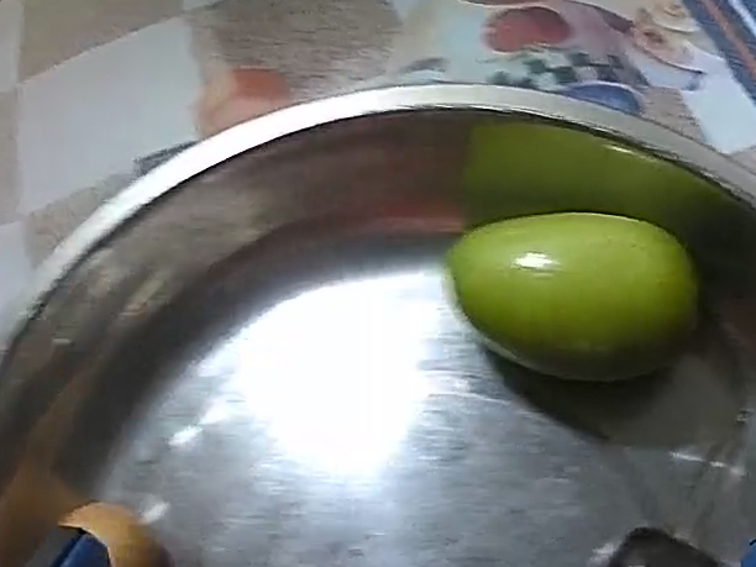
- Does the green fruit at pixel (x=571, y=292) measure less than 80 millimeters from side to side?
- Yes.
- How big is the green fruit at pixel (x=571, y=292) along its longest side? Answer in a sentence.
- I'd put the green fruit at pixel (x=571, y=292) at 52 millimeters.
